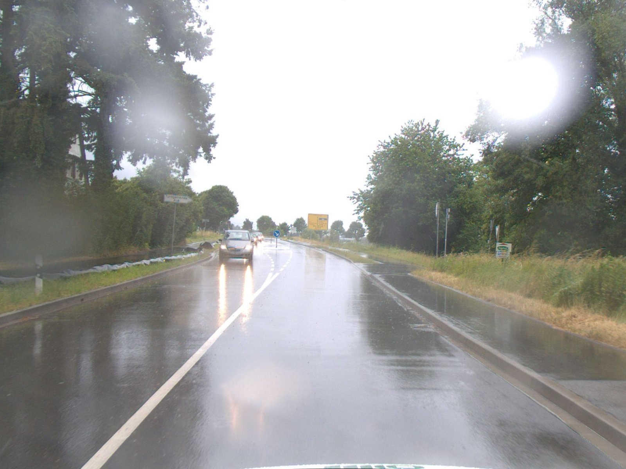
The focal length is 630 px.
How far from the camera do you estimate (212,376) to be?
22.2 ft

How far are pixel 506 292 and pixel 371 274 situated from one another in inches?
429

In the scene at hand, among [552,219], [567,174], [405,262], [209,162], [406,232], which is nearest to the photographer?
[567,174]

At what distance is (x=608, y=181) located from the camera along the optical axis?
40.6m

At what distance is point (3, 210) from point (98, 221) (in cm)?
363

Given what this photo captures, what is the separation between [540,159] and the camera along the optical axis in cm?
4095

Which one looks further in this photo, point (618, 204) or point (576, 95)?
point (576, 95)

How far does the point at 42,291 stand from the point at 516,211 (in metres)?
29.9

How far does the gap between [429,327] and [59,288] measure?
788 centimetres

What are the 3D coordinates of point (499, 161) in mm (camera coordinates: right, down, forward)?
(10893, -4075, 36480)

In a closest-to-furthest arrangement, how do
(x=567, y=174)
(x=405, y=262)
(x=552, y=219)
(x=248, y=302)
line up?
(x=248, y=302) → (x=567, y=174) → (x=552, y=219) → (x=405, y=262)

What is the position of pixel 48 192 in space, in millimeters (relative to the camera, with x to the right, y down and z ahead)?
(-10720, -1639, 26125)

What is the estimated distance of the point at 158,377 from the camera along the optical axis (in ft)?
22.0

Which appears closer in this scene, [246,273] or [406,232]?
[246,273]

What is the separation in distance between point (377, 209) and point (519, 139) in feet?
91.0

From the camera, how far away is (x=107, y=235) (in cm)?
2787

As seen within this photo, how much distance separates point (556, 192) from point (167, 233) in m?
24.8

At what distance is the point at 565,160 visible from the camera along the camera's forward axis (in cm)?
3541

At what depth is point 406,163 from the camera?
210 ft

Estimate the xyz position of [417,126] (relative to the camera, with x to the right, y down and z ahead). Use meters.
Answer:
(11.38, -11.27, 68.18)

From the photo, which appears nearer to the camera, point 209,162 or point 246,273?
point 246,273

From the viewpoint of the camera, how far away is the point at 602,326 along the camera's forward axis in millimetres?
9707

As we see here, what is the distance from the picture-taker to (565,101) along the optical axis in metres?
35.6
